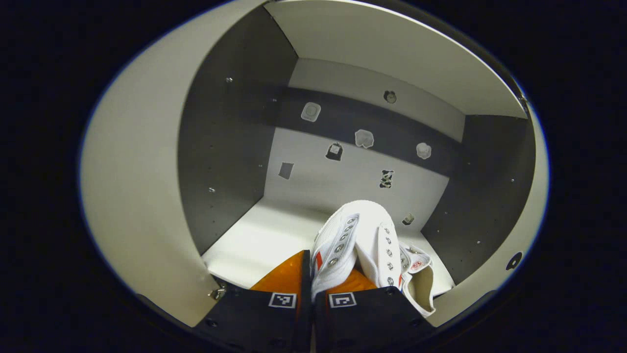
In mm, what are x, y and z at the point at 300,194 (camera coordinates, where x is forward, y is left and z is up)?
(335, 25, -40)

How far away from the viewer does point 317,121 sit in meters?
0.276

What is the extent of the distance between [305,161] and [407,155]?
0.694ft

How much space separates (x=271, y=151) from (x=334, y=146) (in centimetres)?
12.7

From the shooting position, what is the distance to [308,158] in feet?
0.994

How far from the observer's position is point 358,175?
0.306 m

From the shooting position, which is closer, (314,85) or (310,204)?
(314,85)

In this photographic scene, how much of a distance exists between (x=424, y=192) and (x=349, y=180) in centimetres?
19.4

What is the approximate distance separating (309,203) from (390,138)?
23.0 cm

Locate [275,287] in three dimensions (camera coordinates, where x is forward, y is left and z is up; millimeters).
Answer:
(77, 24, -80)

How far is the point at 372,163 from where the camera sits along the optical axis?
0.293 m

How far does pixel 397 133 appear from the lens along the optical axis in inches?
10.45

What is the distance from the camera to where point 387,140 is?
27.5cm

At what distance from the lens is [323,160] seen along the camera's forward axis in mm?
302

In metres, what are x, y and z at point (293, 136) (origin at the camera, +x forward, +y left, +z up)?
(0.288, 0.036, 0.090)

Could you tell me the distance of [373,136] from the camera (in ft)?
0.903

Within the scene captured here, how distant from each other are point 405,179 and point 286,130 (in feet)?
0.891

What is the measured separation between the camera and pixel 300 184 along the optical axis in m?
0.326

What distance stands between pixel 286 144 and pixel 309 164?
0.064 m
